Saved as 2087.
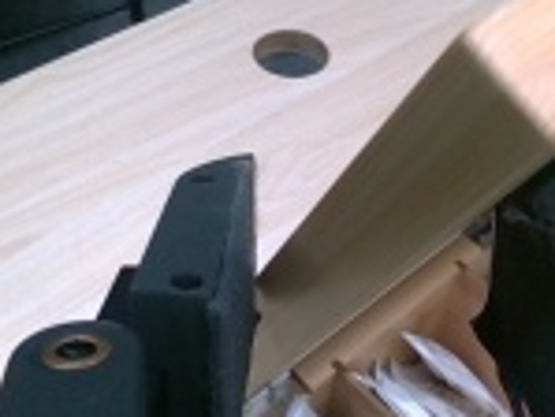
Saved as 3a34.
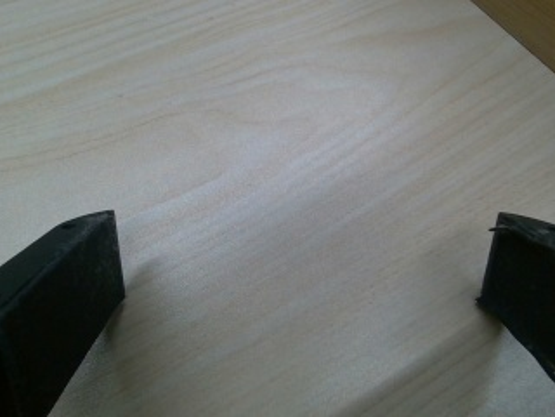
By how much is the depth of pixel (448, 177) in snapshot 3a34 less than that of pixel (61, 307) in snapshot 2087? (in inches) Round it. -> 11 in.
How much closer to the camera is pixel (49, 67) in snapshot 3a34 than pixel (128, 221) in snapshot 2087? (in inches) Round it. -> 11 in.
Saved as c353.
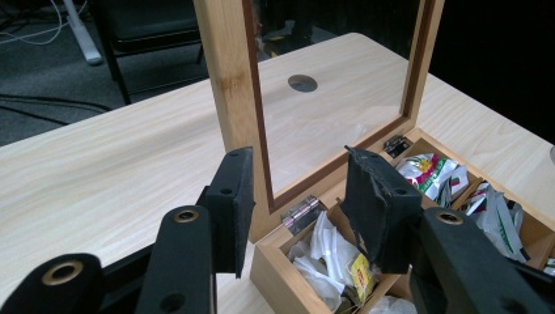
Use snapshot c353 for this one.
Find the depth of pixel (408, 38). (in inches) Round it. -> Around 10 in.
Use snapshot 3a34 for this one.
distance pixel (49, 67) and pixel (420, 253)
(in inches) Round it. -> Around 5 in.
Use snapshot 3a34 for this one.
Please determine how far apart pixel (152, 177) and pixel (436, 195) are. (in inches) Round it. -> Around 3 in.
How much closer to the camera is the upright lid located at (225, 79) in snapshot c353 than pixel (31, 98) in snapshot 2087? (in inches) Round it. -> 14 in.
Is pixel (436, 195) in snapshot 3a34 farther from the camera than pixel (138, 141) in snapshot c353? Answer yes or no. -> No.
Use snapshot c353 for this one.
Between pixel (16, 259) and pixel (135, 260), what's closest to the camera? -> Pixel (135, 260).
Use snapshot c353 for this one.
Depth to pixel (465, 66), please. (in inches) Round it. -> Around 34 in.
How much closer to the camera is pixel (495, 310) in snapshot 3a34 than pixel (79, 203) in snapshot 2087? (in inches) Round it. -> 13 in.
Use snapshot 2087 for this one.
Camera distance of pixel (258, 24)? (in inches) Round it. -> Around 21 in.
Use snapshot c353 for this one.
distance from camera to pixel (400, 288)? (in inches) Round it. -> Around 8 in.
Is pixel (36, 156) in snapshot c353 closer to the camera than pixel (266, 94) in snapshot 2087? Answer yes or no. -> Yes.
